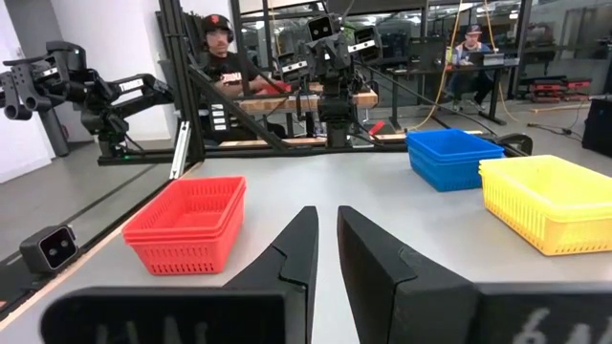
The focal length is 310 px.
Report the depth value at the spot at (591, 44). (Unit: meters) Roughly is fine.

Approx. 3.85m

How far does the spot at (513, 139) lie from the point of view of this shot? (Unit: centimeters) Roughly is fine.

Approx. 67cm

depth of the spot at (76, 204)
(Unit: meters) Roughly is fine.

Approx. 2.42m

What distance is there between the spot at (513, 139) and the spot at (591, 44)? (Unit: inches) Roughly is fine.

Approx. 184in

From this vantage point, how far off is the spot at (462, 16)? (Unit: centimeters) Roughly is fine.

Approx. 382cm

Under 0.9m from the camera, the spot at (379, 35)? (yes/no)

Yes

